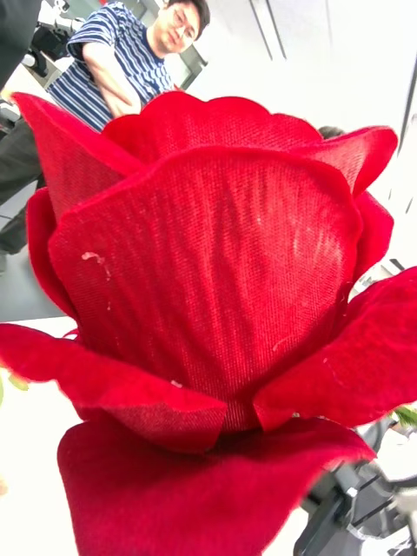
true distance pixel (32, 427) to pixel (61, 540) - 0.16m
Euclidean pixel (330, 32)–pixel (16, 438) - 3.70m
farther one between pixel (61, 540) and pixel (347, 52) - Pixel (347, 52)
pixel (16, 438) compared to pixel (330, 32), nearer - Pixel (16, 438)
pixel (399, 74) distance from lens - 2.78m
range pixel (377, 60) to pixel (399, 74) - 0.22m
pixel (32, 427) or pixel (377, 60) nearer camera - Pixel (32, 427)
